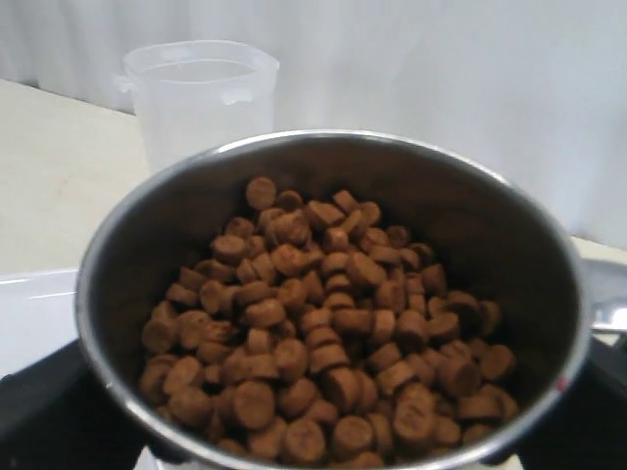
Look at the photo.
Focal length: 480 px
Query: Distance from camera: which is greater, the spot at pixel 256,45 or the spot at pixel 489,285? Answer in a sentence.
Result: Of the spot at pixel 256,45 and the spot at pixel 489,285, the one farther from the camera is the spot at pixel 256,45.
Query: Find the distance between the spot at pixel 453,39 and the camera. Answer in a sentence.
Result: In this image, the depth of the spot at pixel 453,39 is roughly 0.404m.
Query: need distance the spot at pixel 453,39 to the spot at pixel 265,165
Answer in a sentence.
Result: Going straight from the spot at pixel 453,39 to the spot at pixel 265,165 covers 0.345m.
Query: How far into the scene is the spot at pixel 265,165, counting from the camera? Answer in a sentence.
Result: From where the picture was taken, the spot at pixel 265,165 is about 0.114m away.
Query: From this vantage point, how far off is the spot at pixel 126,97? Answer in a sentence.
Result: The spot at pixel 126,97 has a depth from the camera of 0.622m.
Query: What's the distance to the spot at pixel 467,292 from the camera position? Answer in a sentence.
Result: The estimated depth of the spot at pixel 467,292 from the camera is 0.113m.
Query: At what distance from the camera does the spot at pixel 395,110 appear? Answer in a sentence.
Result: The photo places the spot at pixel 395,110 at a depth of 0.462m.
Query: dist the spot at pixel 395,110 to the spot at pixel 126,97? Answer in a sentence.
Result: The Euclidean distance from the spot at pixel 395,110 to the spot at pixel 126,97 measures 0.358m.
